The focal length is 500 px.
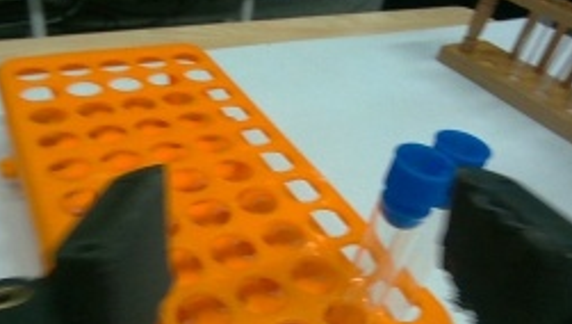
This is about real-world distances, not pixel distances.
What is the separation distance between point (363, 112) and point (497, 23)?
34.1 centimetres

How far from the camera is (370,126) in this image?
377mm

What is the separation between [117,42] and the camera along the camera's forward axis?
18.19 inches

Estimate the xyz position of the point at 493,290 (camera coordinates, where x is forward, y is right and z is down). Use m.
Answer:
(0.084, 0.035, 0.022)

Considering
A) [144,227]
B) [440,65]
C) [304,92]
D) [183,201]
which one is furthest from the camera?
[440,65]

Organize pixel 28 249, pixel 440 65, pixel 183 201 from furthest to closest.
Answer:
1. pixel 440 65
2. pixel 28 249
3. pixel 183 201

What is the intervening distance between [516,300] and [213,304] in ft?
0.364

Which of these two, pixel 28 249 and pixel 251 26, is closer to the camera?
pixel 28 249

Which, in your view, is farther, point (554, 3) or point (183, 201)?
point (554, 3)

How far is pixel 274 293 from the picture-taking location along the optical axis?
176 millimetres

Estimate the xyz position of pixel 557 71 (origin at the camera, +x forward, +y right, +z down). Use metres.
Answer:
(0.531, 0.281, -0.093)

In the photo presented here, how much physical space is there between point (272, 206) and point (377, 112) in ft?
0.675

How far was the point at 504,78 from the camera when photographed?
0.459 metres

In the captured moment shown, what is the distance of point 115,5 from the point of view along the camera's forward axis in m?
2.040

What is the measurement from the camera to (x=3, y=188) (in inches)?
10.14

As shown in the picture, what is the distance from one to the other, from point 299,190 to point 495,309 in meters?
0.170

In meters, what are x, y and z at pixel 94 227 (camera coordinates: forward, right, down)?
(0.075, -0.030, 0.010)

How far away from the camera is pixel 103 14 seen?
194.2cm

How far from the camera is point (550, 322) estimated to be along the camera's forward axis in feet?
0.239

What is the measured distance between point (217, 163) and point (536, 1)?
0.330 meters

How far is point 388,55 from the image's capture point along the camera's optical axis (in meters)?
0.495

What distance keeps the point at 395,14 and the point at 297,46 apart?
24.1 centimetres
